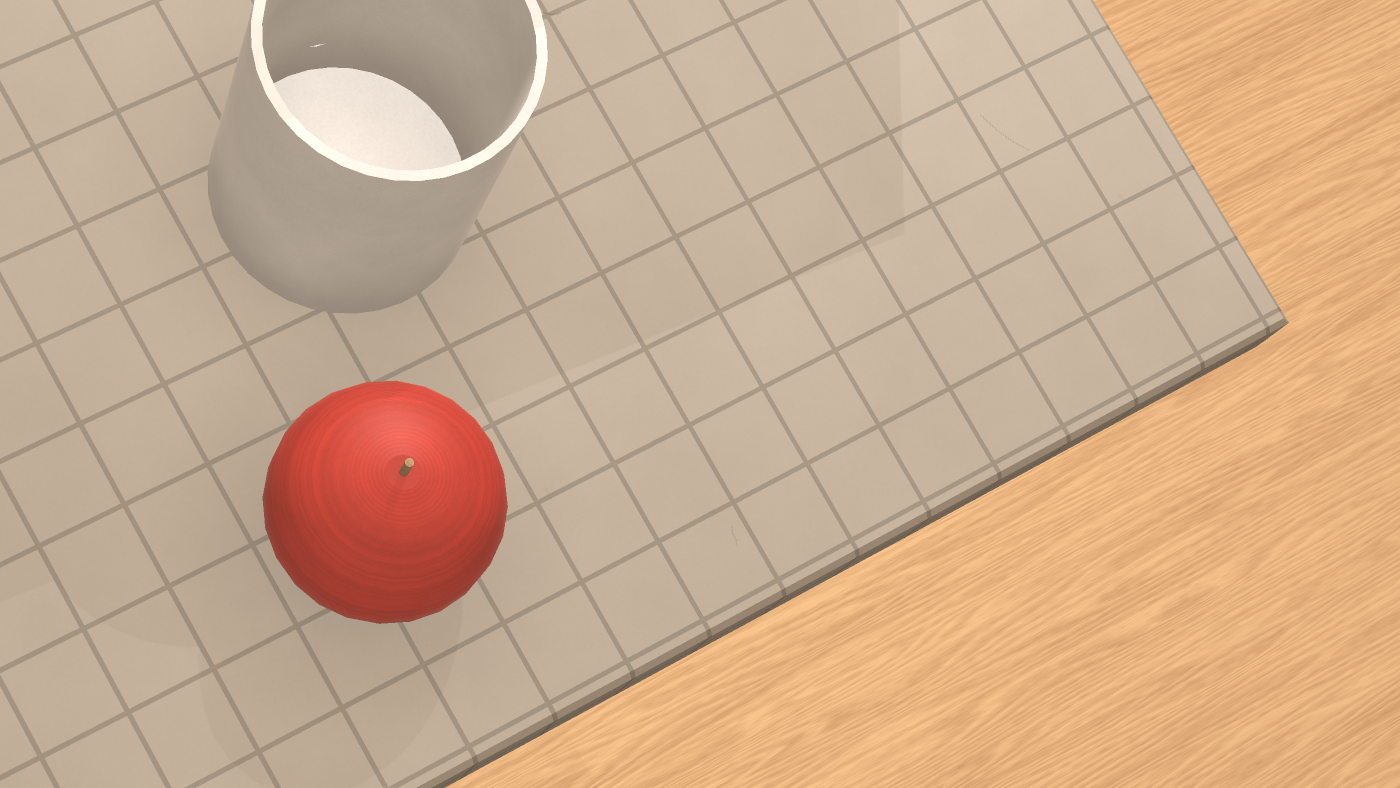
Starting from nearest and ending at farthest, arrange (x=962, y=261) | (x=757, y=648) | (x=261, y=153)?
(x=261, y=153)
(x=962, y=261)
(x=757, y=648)

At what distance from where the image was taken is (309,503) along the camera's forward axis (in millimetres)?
861

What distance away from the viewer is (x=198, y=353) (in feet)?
3.025

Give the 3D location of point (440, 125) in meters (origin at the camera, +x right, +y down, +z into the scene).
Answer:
(-0.079, -0.082, 0.958)

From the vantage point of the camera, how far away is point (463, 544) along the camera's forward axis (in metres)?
0.868

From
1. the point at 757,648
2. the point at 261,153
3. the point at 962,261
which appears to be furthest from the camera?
the point at 757,648

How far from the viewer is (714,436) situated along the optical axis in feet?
3.133

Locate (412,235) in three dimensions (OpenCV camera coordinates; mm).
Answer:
(-80, -44, 877)

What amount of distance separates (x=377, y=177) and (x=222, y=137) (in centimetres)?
8.7

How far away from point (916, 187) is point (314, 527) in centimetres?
24.4

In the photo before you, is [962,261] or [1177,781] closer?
[962,261]

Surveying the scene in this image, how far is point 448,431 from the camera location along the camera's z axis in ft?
2.860

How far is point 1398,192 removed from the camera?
1.784 metres

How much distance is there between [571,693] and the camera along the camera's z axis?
3.019 feet

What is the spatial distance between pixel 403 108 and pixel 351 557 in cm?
16.4

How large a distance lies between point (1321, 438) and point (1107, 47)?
740 millimetres

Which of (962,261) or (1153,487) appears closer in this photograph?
(962,261)

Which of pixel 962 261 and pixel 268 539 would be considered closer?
pixel 268 539

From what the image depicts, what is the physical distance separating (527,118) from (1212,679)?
90.9 centimetres

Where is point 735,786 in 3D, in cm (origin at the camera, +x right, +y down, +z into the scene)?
(1.8, 19.8, 158.5)

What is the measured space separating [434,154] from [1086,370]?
0.217 metres

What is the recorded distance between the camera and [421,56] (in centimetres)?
93.5

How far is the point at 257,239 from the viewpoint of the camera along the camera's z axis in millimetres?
907
